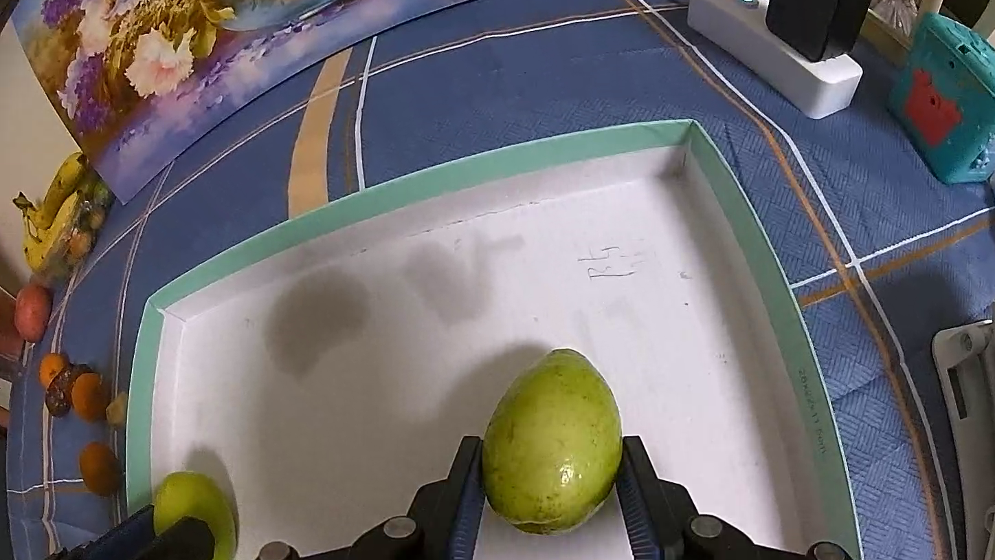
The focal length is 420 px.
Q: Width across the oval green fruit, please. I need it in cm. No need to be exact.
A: around 4 cm
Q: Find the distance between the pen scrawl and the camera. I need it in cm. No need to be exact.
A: around 15 cm
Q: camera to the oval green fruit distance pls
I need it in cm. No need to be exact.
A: around 10 cm
